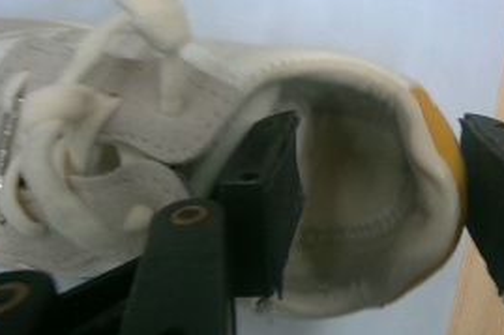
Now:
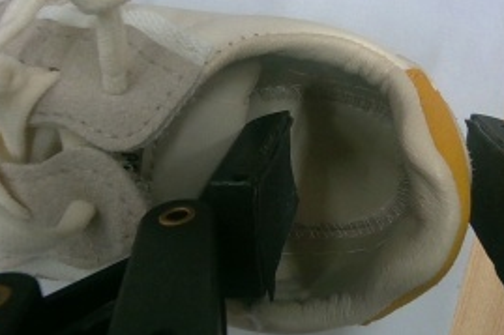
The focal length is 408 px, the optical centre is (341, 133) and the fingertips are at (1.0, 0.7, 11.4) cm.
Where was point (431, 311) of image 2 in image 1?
[430, 305]
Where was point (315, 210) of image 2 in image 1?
[326, 214]
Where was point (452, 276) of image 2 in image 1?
[450, 270]
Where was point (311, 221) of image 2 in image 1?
[322, 224]
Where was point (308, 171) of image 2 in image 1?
[319, 178]
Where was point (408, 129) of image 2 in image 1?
[414, 137]
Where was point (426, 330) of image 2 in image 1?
[426, 323]
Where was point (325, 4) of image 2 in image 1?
[327, 27]
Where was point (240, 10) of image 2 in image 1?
[254, 35]
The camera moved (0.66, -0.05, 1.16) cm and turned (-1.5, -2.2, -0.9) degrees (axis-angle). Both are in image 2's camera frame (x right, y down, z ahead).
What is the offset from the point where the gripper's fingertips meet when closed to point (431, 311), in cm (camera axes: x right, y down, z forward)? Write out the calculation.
In image 1: (430, 305)
Lens distortion: small
Corrected for the turn = (430, 305) rotated by (1.5, 2.2, 0.9) degrees = (443, 296)
Disparity in y = 296 - 311 = -15 px
Pixels from centre = 296 - 133 = 163 px
Depth = (focal length * move down - pixels from centre * move ahead) / disparity = (408 * (-0.05) - 163 * 1.16) / (-15) = (-20.4 - 189.08) / (-15) = -209.48 / (-15) = 14.0 cm
Right of the camera = (x - centre x) * depth / focal length = (431 - 341) * 14.0 / 408 = 3.1 cm
Down from the camera = (y - centre y) * depth / focal length = (311 - 133) * 14.0 / 408 = 6.1 cm
Offset = (right, down, depth) - fingertips = (3.1, 6.1, 14.0) - (1.0, 0.7, 11.4) = (2.1, 5.4, 2.6) cm
Between the fingers? no
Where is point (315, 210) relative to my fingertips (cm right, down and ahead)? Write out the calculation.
In image 1: (326, 214)
Lens distortion: small
Corrected for the turn = (326, 214) rotated by (1.5, 2.2, 0.9) degrees = (341, 203)
Disparity in x = 341 - 315 = 26 px
Pixels from centre = 341 - 341 = 0 px
Depth = (focal length * move right - pixels from centre * move ahead) / disparity = (408 * 0.66 - 0 * 1.16) / 26 = (269.28 - 0) / 26 = 269.28 / 26 = 10.4 cm
Right of the camera = (x - centre x) * depth / focal length = (315 - 341) * 10.4 / 408 = -0.7 cm
Down from the camera = (y - centre y) * depth / focal length = (210 - 133) * 10.4 / 408 = 2.0 cm
Offset = (right, down, depth) - fingertips = (-0.7, 2.0, 10.4) - (1.0, 0.7, 11.4) = (-1.7, 1.3, -1.0) cm
Between the fingers? yes
